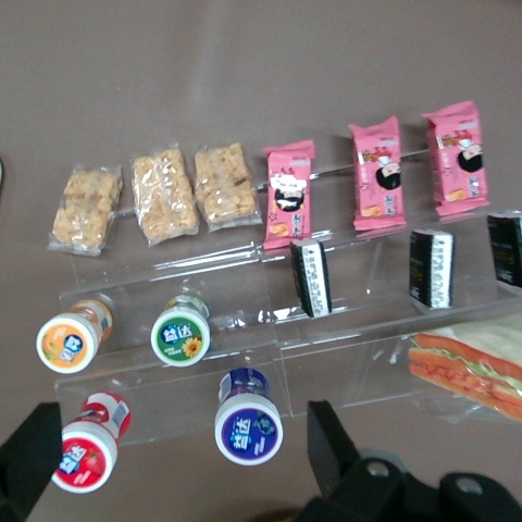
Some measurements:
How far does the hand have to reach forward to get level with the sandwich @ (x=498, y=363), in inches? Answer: 6.6
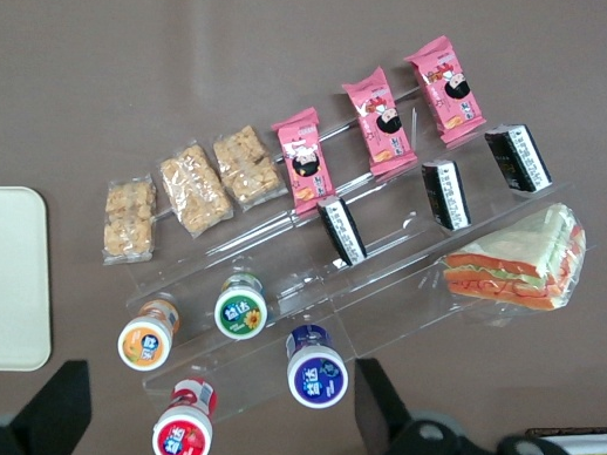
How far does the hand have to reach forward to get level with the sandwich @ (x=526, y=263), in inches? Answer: 9.2
